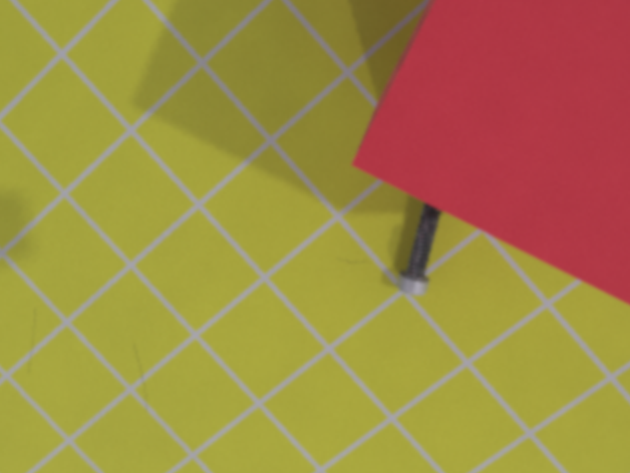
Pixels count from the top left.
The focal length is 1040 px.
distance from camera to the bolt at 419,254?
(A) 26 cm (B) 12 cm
(A)
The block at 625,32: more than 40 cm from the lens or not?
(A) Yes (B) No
(B)
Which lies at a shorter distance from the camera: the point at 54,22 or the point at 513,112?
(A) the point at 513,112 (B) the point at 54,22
(A)
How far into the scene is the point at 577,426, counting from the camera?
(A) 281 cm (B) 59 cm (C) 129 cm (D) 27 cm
(D)
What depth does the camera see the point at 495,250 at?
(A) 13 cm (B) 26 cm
(B)
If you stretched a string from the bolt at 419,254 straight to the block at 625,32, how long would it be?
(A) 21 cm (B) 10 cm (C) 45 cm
(B)
